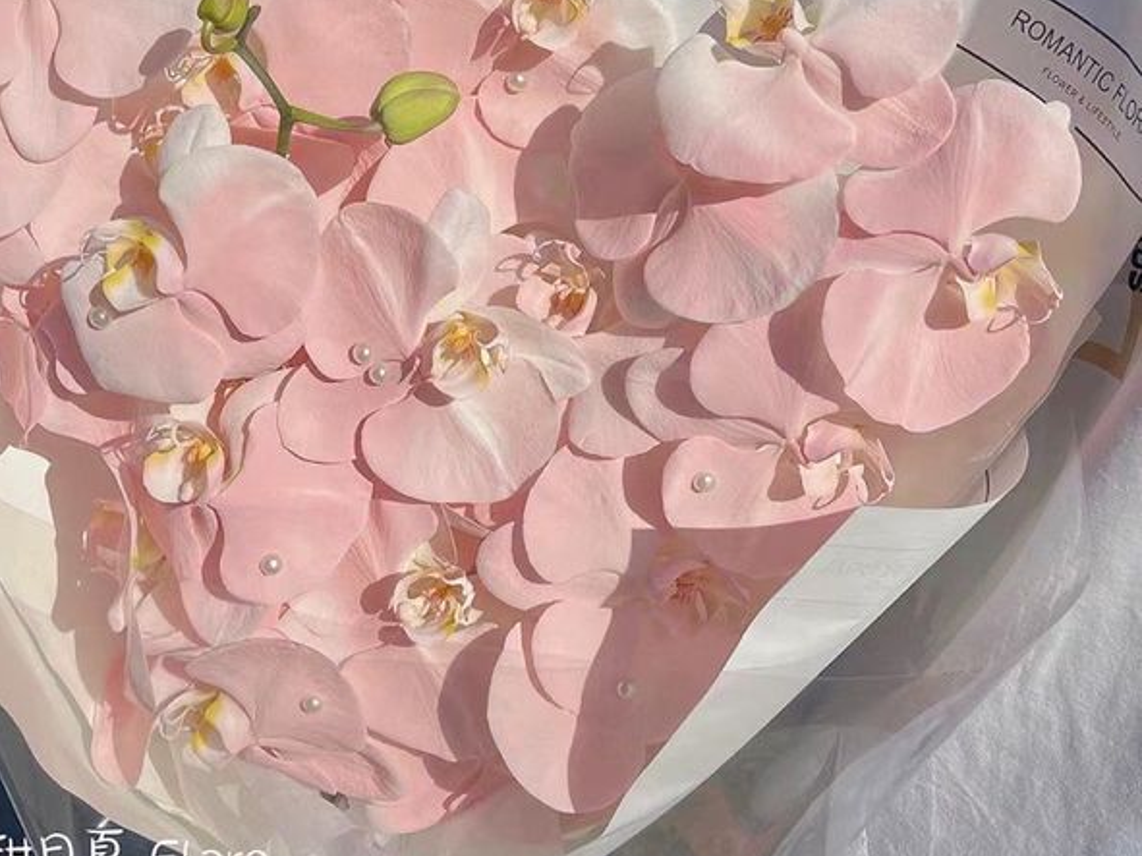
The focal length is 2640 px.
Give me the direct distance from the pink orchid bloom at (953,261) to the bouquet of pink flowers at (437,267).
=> About 0.149 metres
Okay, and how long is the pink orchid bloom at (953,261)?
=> About 0.102 metres
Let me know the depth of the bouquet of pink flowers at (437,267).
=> About 0.750 metres
